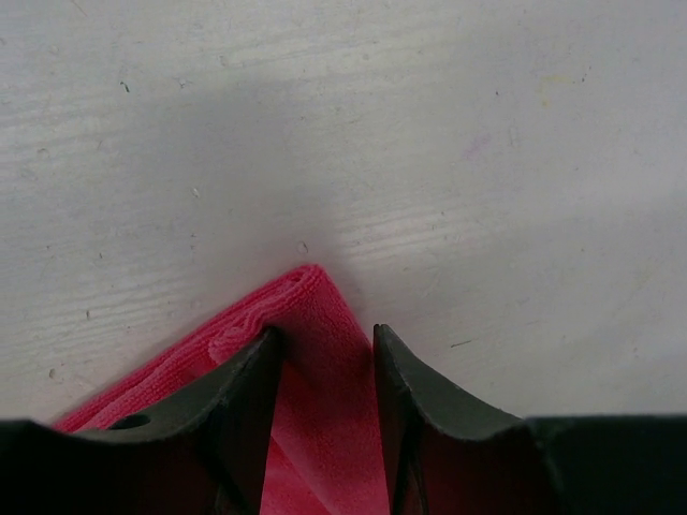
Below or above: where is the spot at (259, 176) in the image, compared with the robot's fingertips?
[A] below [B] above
[B]
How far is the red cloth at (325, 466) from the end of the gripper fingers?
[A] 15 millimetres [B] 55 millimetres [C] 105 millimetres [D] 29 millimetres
[B]
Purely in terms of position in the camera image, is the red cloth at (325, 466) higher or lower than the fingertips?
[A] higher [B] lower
[B]
